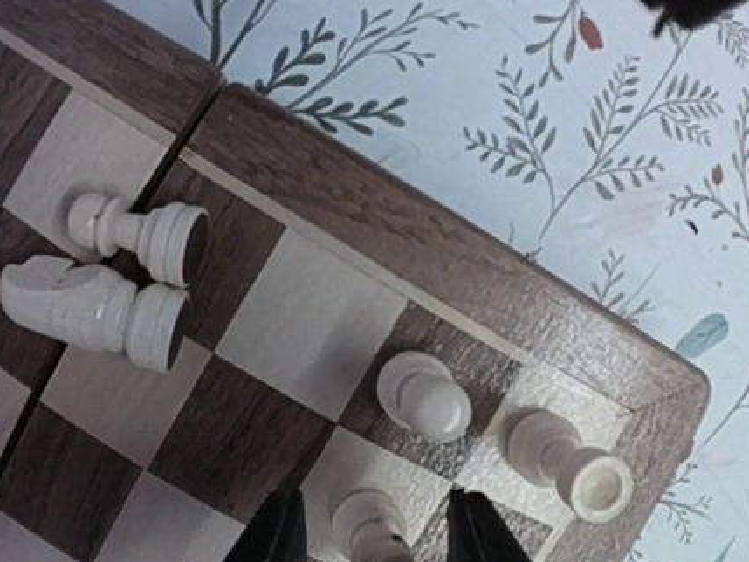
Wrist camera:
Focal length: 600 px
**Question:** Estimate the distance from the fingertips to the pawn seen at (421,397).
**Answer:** 23 millimetres.

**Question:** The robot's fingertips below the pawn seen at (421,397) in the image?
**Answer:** Yes.

